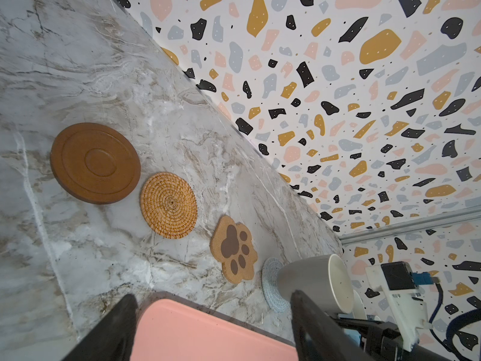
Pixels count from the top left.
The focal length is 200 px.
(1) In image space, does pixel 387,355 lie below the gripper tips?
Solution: Yes.
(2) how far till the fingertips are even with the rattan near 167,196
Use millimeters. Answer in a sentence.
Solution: The rattan near 167,196 lies ahead of the gripper tips, along the gripper axis, by 236 mm.
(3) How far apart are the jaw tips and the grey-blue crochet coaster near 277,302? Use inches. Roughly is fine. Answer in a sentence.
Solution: The grey-blue crochet coaster near 277,302 is located 16 in from the end effector's fingertips.
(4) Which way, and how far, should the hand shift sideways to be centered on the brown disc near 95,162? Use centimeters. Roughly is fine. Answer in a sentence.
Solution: The side-to-side move that centers the gripper on the brown disc near 95,162 is 15 cm to the left.
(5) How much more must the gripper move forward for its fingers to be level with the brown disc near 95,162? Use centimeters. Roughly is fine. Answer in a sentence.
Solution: The remaining forward travel before the fingers are even with the brown disc near 95,162 is 20 cm.
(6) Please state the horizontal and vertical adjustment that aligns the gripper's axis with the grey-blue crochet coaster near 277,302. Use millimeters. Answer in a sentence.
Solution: The in-plane displacement from the gripper axis to the grey-blue crochet coaster near 277,302 amounts to 142 mm to the right and 306 mm down.
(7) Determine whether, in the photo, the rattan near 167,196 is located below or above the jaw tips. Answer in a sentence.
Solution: In the photo, the rattan near 167,196 is above the jaw tips.
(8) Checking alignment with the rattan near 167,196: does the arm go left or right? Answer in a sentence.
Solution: The rattan near 167,196 lies to the gripper's left.
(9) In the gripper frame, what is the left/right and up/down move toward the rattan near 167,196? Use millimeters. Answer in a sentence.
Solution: To line the gripper up with the rattan near 167,196 in its own frame, it should move 72 mm to the left and 72 mm down.
